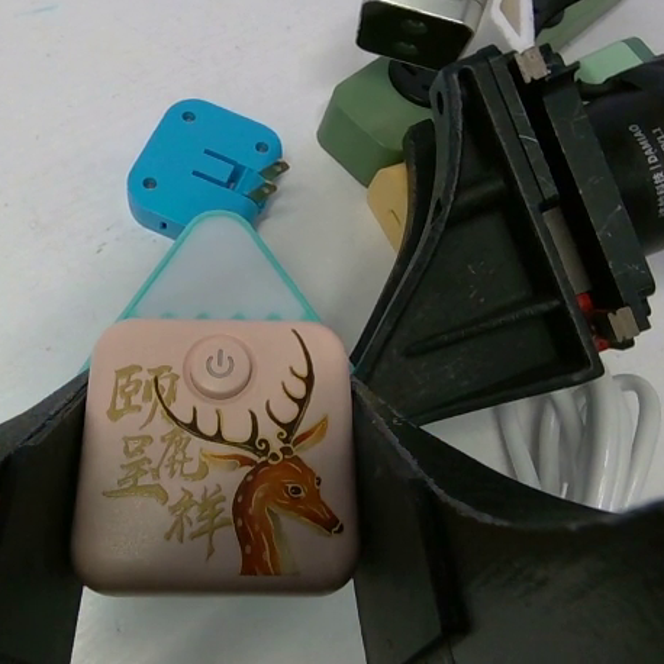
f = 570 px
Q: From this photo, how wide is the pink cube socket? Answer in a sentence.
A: The pink cube socket measures 5.4 cm across.
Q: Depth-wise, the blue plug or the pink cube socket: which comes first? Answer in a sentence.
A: Of the blue plug and the pink cube socket, the one in front from the camera's view is the pink cube socket.
